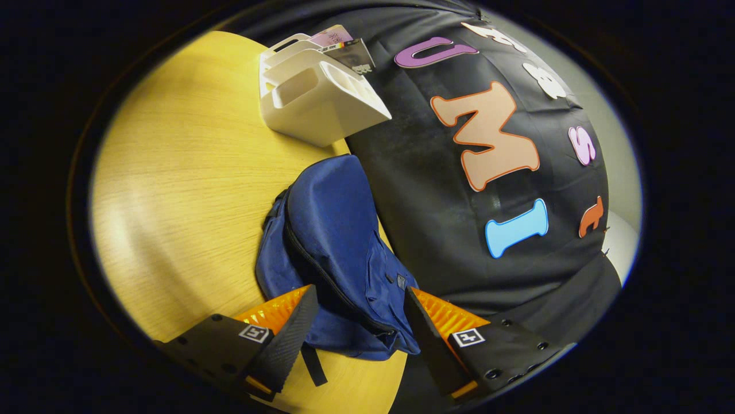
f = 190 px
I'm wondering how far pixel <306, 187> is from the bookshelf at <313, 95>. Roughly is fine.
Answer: 0.15 m.
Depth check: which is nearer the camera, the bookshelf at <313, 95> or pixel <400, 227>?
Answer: The bookshelf at <313, 95>.
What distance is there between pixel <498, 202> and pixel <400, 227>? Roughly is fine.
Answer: 0.34 m.
